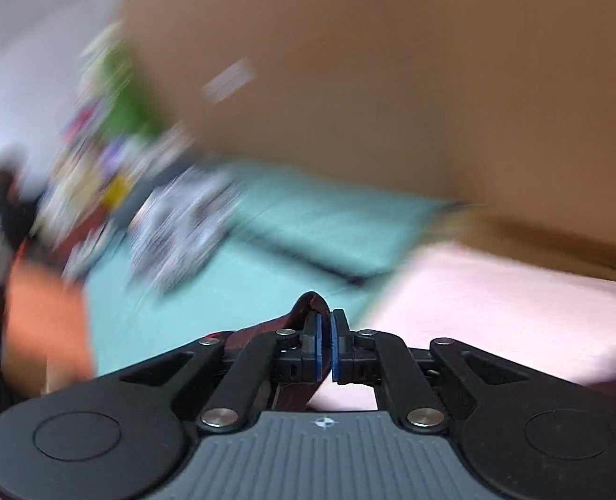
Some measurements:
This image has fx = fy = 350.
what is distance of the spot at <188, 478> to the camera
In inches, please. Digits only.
1.8
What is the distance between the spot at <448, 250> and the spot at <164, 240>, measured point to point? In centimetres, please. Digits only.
48.9
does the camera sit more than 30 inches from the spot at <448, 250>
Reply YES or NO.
NO
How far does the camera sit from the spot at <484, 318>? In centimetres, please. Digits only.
27.3
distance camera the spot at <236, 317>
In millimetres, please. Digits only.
433
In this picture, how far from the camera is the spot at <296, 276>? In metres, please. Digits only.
0.439
